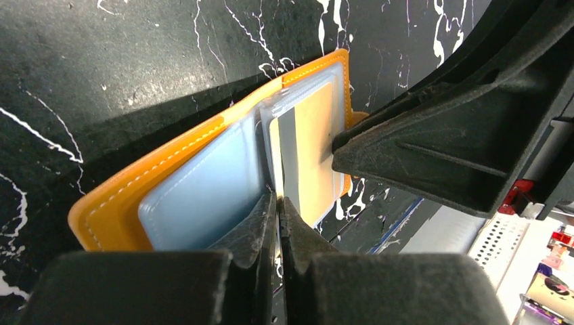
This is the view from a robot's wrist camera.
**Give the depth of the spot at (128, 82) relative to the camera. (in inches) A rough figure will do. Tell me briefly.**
4 inches, roughly.

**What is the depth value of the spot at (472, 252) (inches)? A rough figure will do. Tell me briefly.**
28 inches, roughly.

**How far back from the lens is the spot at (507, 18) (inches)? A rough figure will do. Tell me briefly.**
Estimated at 5 inches.

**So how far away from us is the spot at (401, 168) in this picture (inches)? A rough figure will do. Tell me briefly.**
Roughly 6 inches.

